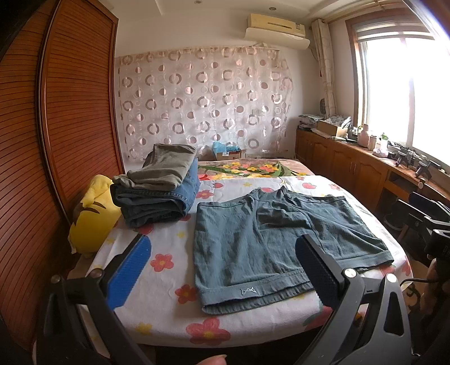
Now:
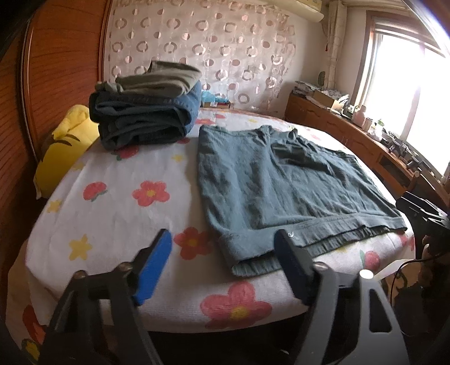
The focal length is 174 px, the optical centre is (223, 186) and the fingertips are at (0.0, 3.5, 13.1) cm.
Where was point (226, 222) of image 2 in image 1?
[206, 282]
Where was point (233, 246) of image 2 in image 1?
[203, 297]
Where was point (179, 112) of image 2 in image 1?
[176, 202]
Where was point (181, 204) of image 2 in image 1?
[181, 269]
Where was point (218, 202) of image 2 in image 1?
[203, 269]
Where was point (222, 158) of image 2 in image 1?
[210, 234]
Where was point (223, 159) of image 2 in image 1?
[212, 234]
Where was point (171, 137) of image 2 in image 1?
[175, 217]
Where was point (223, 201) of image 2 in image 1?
[206, 268]
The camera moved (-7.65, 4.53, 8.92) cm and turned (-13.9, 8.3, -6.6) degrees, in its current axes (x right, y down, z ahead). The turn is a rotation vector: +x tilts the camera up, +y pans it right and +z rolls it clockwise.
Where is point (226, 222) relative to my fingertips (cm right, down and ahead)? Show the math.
Match in image 1: (206, 282)
Lens distortion: too large to triangulate
Depth ≈ 16.0 cm
Right of the camera = (x − centre x) × depth / focal length = (226 − 223) × 16.0 / 174 = 0.3 cm
Down from the camera = (y − centre y) × depth / focal length = (222 − 186) × 16.0 / 174 = 3.3 cm
From the fingertips = (right, down, depth) − fingertips = (0.3, 3.3, 16.0) − (0.0, 3.5, 13.1) = (0.3, -0.2, 2.9) cm
Would closing now pinch that exact spot? no
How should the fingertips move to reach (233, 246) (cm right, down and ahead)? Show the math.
Match in image 1: (203, 297)
Lens distortion: too large to triangulate
Depth ≈ 12.5 cm
Right of the camera ≈ 0.7 cm
Down from the camera ≈ 4.6 cm
From the fingertips = (right, down, depth) − fingertips = (0.7, 4.6, 12.5) − (0.0, 3.5, 13.1) = (0.7, 1.1, -0.6) cm
Would closing now pinch that exact spot? yes
